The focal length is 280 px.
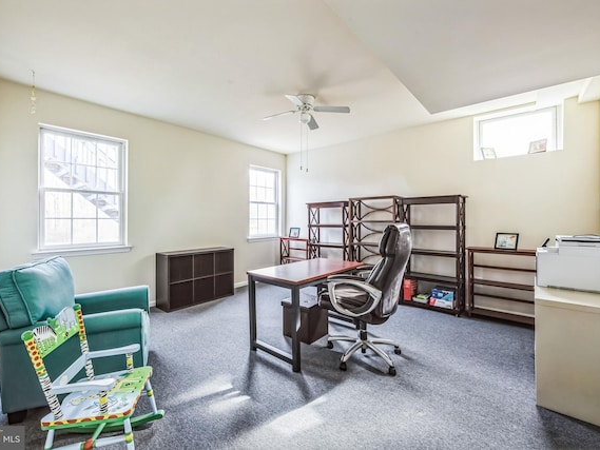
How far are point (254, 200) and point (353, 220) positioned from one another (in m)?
2.05

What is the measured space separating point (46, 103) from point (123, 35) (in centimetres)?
173

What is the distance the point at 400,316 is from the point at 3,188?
480cm

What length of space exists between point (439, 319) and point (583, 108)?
9.80 ft

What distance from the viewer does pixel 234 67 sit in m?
2.68

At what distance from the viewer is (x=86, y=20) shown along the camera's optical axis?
6.60 feet

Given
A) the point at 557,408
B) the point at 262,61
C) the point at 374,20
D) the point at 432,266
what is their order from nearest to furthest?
the point at 374,20, the point at 557,408, the point at 262,61, the point at 432,266

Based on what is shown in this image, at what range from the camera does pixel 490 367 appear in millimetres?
2491

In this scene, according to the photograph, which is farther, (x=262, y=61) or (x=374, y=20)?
(x=262, y=61)

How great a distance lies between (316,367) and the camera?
2449 mm

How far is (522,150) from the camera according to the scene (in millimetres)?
3846

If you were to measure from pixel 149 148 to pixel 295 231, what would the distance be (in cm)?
319

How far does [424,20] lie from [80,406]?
107 inches

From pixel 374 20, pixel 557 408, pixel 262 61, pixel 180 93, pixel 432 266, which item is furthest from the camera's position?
pixel 432 266

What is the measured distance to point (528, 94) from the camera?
338cm

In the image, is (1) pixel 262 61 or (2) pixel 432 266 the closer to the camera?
(1) pixel 262 61

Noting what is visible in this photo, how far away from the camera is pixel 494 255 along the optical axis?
3.90 m

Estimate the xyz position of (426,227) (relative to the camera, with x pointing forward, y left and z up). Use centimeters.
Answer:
(417, -185, -3)

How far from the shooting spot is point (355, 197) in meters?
5.18

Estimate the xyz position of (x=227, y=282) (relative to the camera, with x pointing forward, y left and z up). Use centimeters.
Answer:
(472, 125, -99)

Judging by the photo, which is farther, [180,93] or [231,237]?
[231,237]

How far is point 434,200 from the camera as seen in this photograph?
409cm

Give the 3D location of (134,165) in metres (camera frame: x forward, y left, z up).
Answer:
(3.82, 2.33, 0.83)
